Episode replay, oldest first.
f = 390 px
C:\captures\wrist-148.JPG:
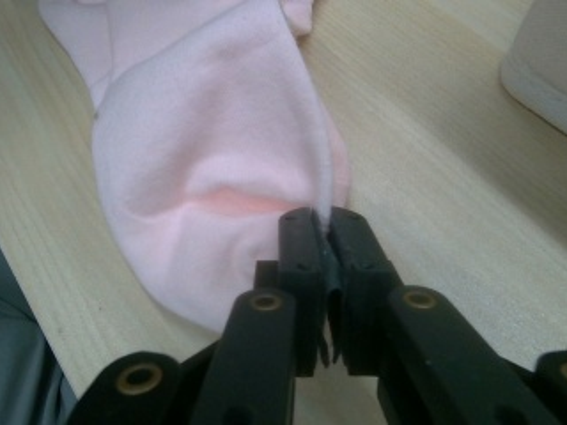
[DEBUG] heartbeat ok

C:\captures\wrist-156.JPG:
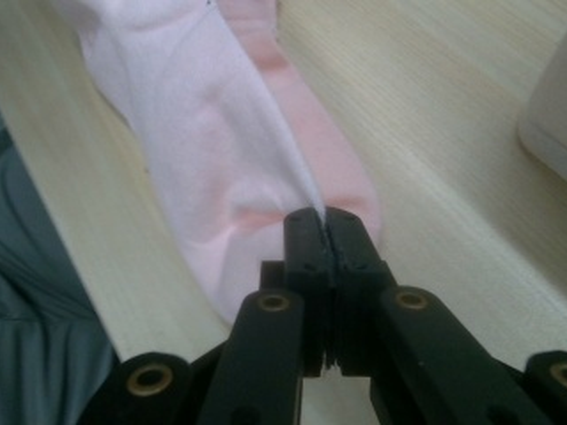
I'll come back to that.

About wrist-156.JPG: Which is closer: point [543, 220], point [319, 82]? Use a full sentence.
Of point [319, 82] and point [543, 220], the one nearer the lens is point [543, 220].
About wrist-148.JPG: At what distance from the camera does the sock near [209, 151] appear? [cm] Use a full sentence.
The sock near [209, 151] lies at roughly 12.0 cm from the camera.
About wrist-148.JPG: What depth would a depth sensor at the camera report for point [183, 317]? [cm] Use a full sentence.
Point [183, 317] sits 11.1 cm from the camera.
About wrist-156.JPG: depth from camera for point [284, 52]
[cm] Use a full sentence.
The camera is separated from point [284, 52] by 18.0 cm.
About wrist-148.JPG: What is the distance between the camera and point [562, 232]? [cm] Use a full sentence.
The distance from the camera to point [562, 232] is 11.5 cm.
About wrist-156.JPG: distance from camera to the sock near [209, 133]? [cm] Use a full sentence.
Looking through the camera, the sock near [209, 133] is about 13.6 cm away.
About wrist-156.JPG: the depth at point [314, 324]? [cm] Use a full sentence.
Seen from the camera, point [314, 324] lies at a depth of 7.6 cm.
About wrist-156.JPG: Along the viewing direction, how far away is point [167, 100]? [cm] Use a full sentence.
The camera sees point [167, 100] at a depth of 15.0 cm.
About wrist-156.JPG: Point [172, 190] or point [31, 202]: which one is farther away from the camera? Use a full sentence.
Ranking point [172, 190] and point [31, 202] by depth, the farther comes out as point [31, 202].
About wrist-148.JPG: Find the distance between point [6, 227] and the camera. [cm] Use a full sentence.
As far as I can tell, point [6, 227] is 15.0 cm from the camera.
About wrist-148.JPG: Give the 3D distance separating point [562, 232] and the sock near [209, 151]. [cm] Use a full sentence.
Point [562, 232] and the sock near [209, 151] are 11.0 cm apart.
